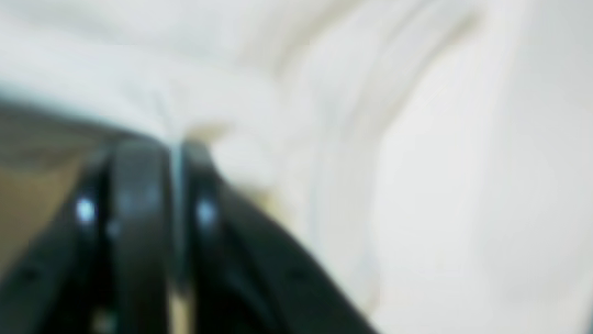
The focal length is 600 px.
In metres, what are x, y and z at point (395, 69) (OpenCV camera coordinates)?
(0.040, -0.041, 0.281)

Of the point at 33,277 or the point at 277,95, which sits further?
the point at 277,95

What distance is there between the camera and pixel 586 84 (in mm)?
335

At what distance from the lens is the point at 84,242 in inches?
3.55

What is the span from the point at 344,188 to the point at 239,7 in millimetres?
86

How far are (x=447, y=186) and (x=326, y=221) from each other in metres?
0.065

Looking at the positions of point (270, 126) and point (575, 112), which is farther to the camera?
point (575, 112)

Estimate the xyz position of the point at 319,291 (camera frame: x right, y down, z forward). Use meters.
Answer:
(0.003, 0.017, 0.083)

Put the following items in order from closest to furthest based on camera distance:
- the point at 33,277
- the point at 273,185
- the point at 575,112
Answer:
the point at 33,277 → the point at 273,185 → the point at 575,112

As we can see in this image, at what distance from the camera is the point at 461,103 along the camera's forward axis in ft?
0.982

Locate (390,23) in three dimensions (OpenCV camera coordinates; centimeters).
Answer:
(3.8, -6.0, 28.1)

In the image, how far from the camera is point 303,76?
260 mm

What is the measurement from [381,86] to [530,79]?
3.32 inches

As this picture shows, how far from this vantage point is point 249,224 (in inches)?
3.79

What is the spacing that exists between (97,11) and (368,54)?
11.6 centimetres

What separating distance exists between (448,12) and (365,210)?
0.321ft

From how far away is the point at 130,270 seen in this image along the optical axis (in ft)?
0.299

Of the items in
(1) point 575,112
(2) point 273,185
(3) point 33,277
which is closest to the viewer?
(3) point 33,277

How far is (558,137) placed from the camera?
32.4cm

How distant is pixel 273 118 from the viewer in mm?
251

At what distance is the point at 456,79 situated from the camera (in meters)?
0.299

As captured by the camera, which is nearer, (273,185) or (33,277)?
(33,277)

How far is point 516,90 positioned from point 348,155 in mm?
97
